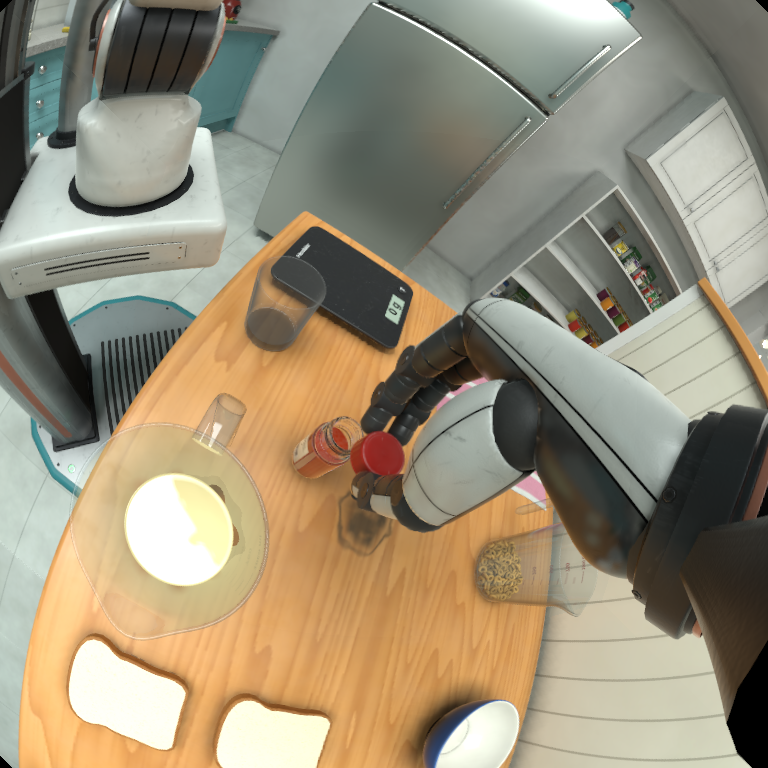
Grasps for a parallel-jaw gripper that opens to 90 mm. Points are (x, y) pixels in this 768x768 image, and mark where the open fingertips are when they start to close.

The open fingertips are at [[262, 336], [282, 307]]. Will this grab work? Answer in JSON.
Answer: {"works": true}

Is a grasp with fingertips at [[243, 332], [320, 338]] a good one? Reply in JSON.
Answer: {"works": false, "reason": "slips"}

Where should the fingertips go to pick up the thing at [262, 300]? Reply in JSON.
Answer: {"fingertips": [[238, 296], [307, 335]]}

